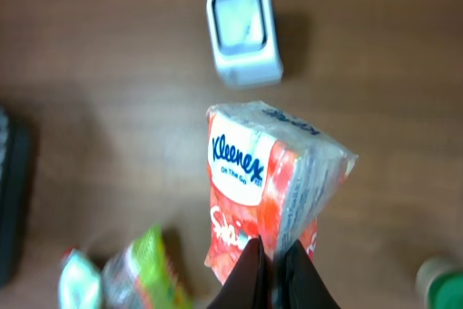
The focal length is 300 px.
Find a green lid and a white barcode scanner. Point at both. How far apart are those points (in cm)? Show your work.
Green lid: pixel (461, 291), depth ≈ 30.8 cm
White barcode scanner: pixel (239, 7), depth ≈ 39.4 cm
Offset in the image plane ≈ 41.8 cm
Depth offset = 39.4 − 30.8 = 8.6 cm
Total distance = √(offset in the image plane² + depth offset²) = √(41.8² + 8.6²) = 42.7 cm
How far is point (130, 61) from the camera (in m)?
0.53
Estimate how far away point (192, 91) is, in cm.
48.8
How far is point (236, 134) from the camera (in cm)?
9.5
